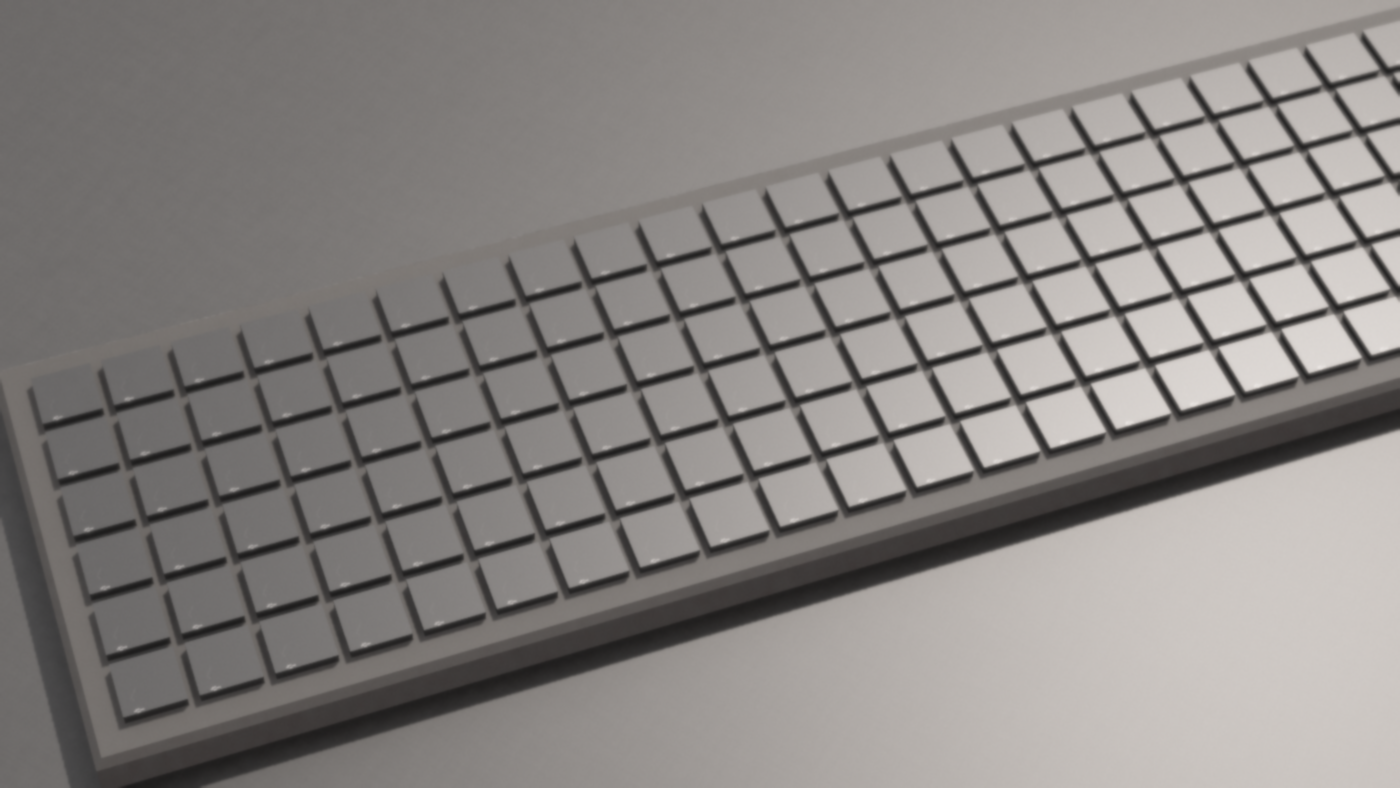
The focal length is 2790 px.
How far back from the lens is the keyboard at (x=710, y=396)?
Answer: 29.3 inches
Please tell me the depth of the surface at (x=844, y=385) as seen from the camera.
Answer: 29.3 inches
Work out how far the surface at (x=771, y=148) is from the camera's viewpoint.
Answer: 32.2 inches
